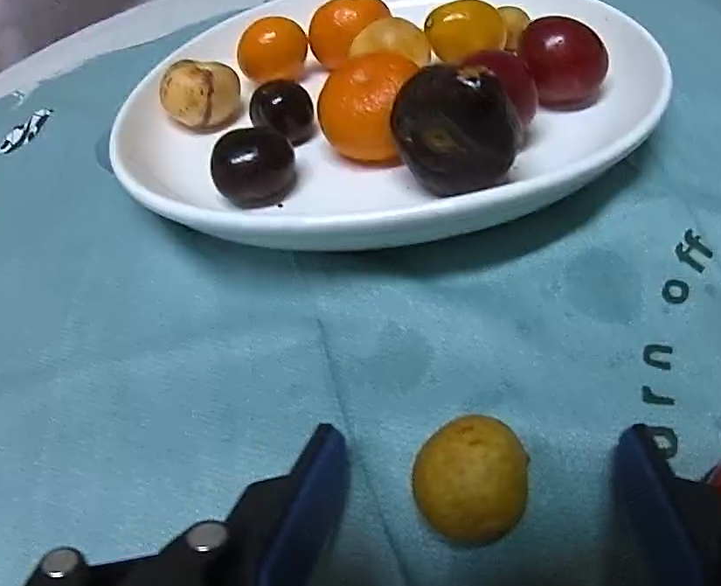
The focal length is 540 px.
Along the camera's viewing axis, the point at x=707, y=104 is 20.5 centimeters out.
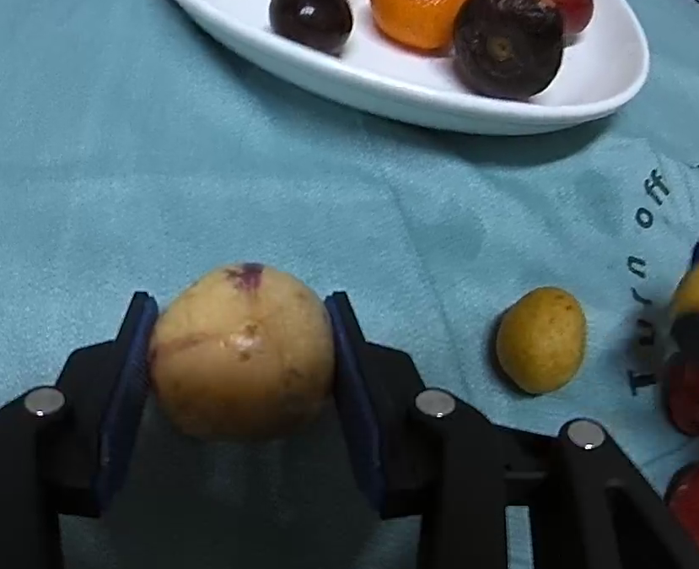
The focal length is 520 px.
Along the camera's viewing axis, the point at x=454, y=155 is 18.0 centimeters out.
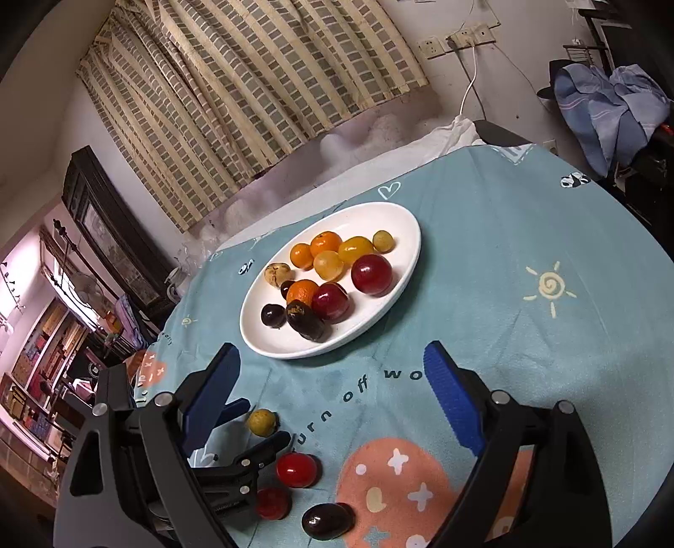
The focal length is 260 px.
Along the camera's viewing axis, the point at x=461, y=314 is 19.0 centimeters out.
